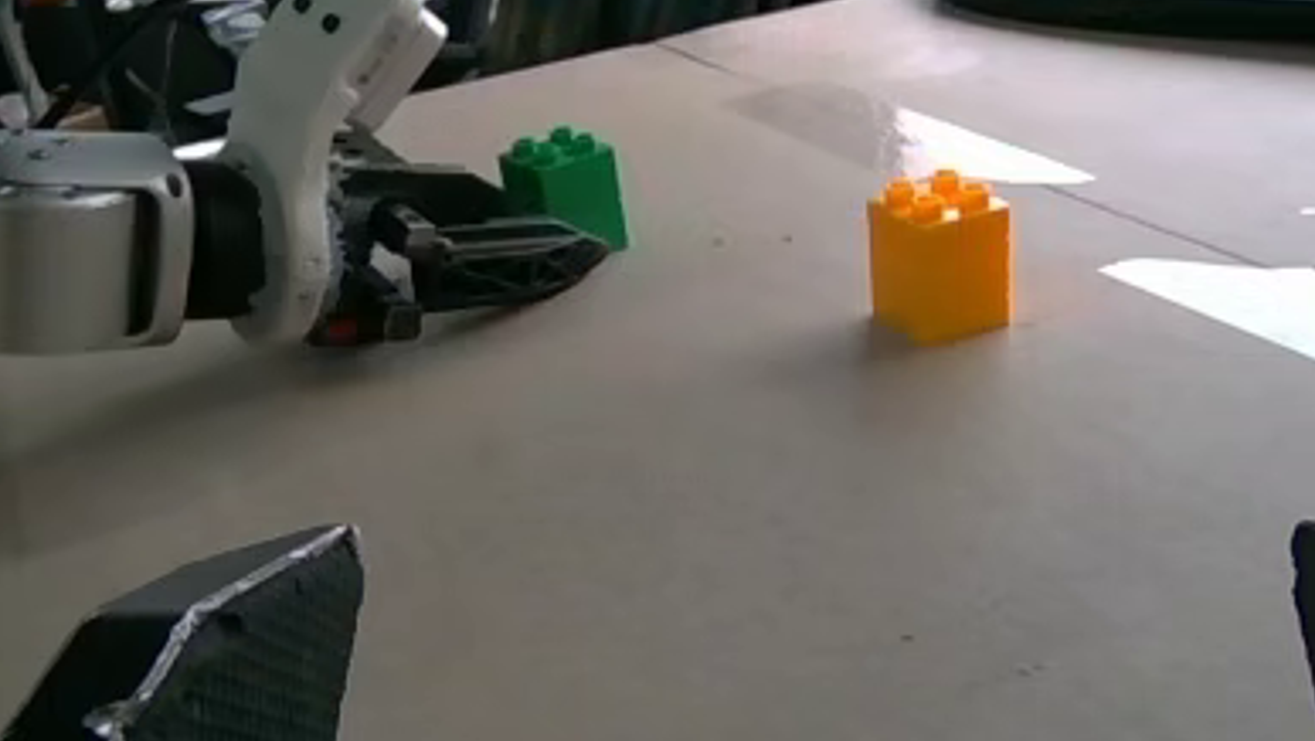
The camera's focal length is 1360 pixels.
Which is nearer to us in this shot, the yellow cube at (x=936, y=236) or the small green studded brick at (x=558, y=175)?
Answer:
the yellow cube
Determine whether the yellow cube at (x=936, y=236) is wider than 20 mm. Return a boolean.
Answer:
true
